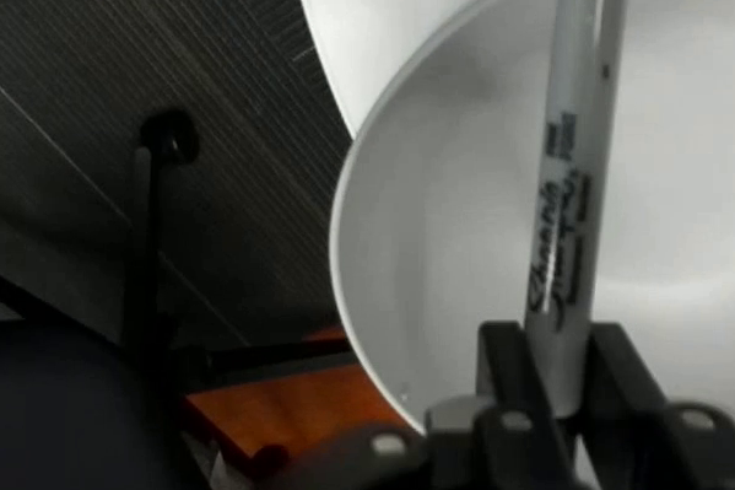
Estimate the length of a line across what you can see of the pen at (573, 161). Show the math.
True size ≈ 1.2 cm
Edge pixels: (541, 158), (604, 165)
Apparent size = √((604 - 541)² + (165 - 158)²) = 63 px
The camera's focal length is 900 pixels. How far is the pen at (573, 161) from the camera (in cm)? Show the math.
Depth = focal length × true size / apparent size = 900 × 1.2 / 63 = 17.1 cm
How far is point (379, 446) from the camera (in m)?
0.119
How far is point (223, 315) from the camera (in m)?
1.309
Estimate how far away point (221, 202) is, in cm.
119.0
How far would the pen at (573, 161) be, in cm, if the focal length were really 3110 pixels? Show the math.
Depth = focal length × true size / apparent size = 3110 × 1.2 / 63 = 59.2 cm
